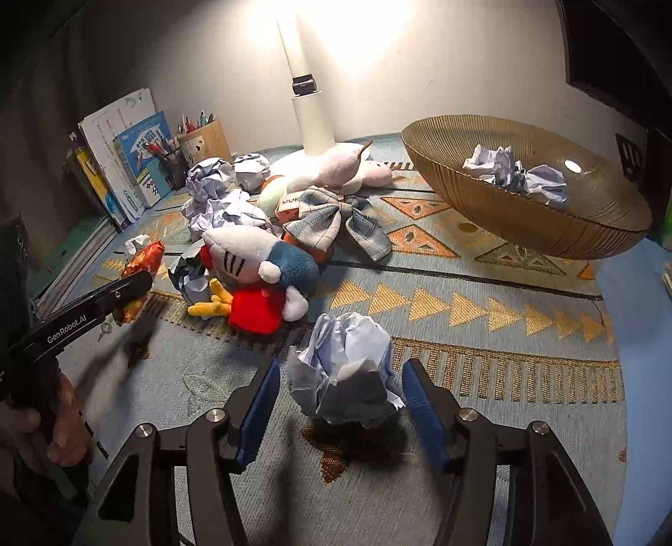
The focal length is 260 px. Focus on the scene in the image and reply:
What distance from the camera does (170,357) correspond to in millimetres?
174

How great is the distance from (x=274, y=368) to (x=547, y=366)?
0.155 meters

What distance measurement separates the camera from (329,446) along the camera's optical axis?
118 millimetres

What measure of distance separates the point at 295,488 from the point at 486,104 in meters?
0.485

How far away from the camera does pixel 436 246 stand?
0.653ft

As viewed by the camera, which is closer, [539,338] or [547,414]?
[547,414]

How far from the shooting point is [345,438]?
119mm

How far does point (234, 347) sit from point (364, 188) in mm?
225

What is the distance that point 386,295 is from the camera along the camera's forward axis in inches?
6.94

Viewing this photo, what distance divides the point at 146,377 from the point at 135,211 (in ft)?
1.646

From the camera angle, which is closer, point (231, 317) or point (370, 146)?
point (231, 317)

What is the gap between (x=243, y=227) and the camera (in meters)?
0.159

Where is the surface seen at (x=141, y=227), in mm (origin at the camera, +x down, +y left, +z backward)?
(-146, 406, -402)

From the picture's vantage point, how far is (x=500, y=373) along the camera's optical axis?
0.123 m

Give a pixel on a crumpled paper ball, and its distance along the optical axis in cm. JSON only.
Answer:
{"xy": [345, 370], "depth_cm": 9.7}

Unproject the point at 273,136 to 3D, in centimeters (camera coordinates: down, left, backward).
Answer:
(-31.6, 12.9, -42.4)

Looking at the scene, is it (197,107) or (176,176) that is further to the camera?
(176,176)

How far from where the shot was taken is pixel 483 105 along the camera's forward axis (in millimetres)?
264

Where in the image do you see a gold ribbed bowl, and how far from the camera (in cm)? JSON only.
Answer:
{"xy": [504, 210], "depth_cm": 12.6}
